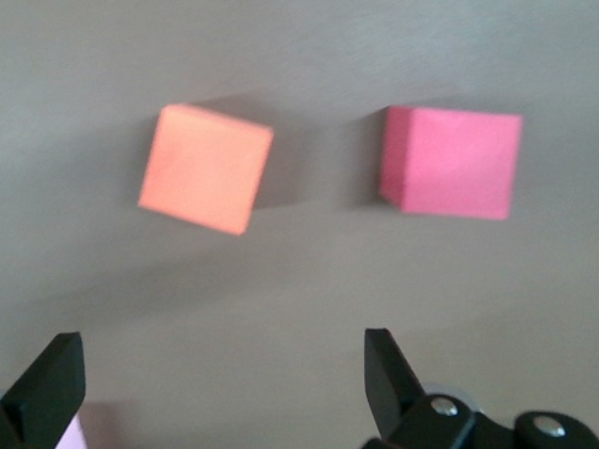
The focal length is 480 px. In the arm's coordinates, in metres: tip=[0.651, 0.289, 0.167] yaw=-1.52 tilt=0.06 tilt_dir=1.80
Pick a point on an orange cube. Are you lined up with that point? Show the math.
Orange cube: pixel (208, 156)
Going straight down, the gripper lands at: (252, 220)
Offset right in the picture ≈ -0.020 m
Offset up in the picture ≈ 0.052 m
Picture right, in the arm's axes = (cos(yaw), sin(yaw)) = (cos(-1.52), sin(-1.52)) = (0.051, -0.999)
Picture up, in the arm's axes = (-sin(yaw), cos(yaw)) = (0.999, 0.051)
Move = offset right × picture right + offset up × picture up = -0.020 × (0.051, -0.999) + 0.052 × (0.999, 0.051) = (0.051, 0.023) m
Target = tip + move = (0.651, 0.289) + (0.051, 0.023) = (0.702, 0.312) m
Length of the move = √(0.051² + 0.023²) = 0.056 m
Lined up (within 0.02 m)? 0.056 ≥ 0.02, so no
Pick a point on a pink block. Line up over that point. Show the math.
Pink block: pixel (448, 160)
Going straight down, the gripper lands at: (252, 220)
Offset right in the picture ≈ 0.113 m
Offset up in the picture ≈ 0.048 m
Picture right, in the arm's axes = (cos(yaw), sin(yaw)) = (cos(-1.52), sin(-1.52)) = (0.051, -0.999)
Picture up, in the arm's axes = (-sin(yaw), cos(yaw)) = (0.999, 0.051)
Move = offset right × picture right + offset up × picture up = 0.113 × (0.051, -0.999) + 0.048 × (0.999, 0.051) = (0.054, -0.110) m
Target = tip + move = (0.651, 0.289) + (0.054, -0.110) = (0.705, 0.179) m
Length of the move = √(0.054² + (-0.110)²) = 0.123 m
Lined up already (within 0.02 m)? 0.123 ≥ 0.02, so no
